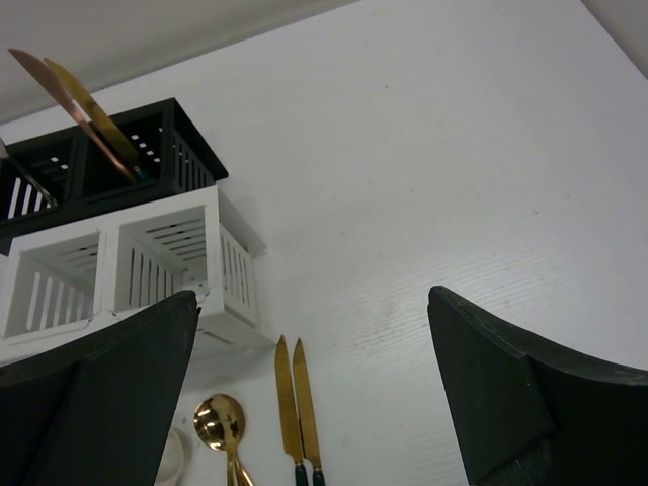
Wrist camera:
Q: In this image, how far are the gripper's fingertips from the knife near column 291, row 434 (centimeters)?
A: About 25.4 cm
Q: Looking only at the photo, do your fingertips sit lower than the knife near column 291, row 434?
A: No
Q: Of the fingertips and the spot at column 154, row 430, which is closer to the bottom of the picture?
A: The spot at column 154, row 430
